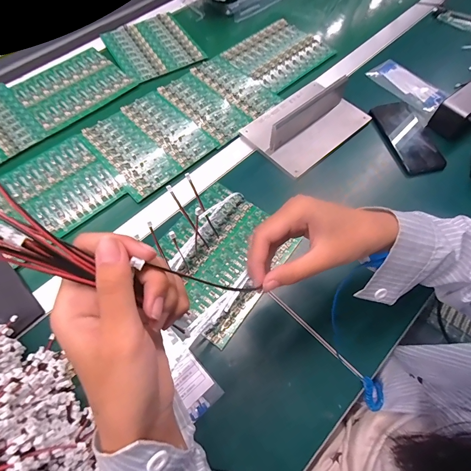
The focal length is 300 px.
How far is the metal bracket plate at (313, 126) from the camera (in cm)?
51.1
